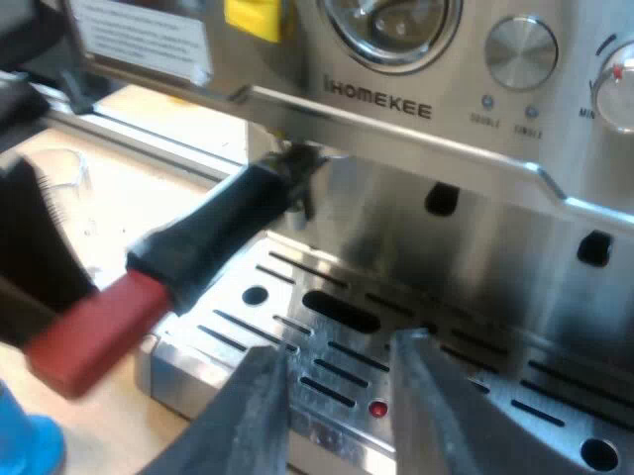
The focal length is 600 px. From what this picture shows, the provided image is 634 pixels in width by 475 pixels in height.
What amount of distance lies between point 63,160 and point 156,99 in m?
0.318

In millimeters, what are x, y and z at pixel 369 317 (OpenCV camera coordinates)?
(28, 44, 386)

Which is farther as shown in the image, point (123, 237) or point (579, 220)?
point (123, 237)

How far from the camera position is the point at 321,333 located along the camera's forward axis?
376 millimetres

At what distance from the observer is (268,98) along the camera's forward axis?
0.746ft

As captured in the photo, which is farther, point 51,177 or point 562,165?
point 51,177

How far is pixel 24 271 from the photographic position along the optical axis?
19.5cm

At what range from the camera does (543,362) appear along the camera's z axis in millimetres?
352

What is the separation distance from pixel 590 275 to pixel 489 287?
0.196 feet

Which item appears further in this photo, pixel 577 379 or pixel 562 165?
pixel 577 379

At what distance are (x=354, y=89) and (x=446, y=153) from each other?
38mm

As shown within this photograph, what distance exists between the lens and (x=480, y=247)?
0.352 m

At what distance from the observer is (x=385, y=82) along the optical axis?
196 millimetres

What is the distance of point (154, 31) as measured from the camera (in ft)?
0.787

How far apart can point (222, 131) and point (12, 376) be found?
348 mm

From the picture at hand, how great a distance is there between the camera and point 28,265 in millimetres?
196

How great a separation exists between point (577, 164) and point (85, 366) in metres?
0.163

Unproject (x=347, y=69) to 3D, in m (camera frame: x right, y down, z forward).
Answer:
(0.007, -0.059, 0.201)

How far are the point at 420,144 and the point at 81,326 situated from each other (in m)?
0.130

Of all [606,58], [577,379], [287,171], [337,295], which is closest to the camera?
[606,58]

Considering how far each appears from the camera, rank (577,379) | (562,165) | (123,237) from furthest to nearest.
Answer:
(123,237)
(577,379)
(562,165)

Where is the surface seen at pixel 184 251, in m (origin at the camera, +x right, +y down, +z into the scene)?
(-0.054, 0.001, 0.234)

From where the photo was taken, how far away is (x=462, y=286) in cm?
37.6
